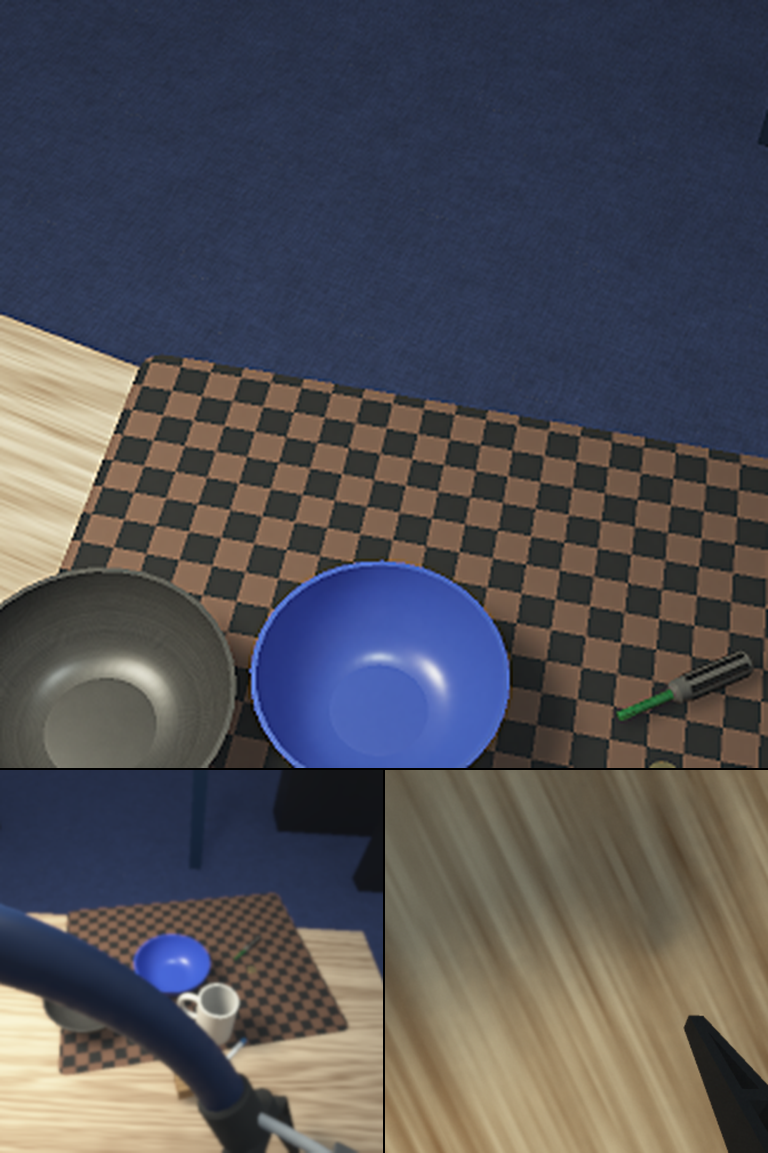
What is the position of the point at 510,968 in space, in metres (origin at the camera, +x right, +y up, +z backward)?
(-0.022, -0.002, -0.130)

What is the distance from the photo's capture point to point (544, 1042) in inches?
5.28

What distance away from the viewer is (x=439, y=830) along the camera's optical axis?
0.123m

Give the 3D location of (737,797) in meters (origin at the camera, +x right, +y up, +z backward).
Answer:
(0.058, 0.060, -0.156)

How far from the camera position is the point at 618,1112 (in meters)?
0.142

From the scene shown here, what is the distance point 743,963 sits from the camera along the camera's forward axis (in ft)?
0.514

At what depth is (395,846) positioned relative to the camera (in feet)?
0.389

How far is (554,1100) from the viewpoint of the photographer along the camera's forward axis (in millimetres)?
135

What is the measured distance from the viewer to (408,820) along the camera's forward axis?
12.0cm

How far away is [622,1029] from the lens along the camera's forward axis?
14.2cm

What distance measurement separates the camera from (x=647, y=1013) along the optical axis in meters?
0.145
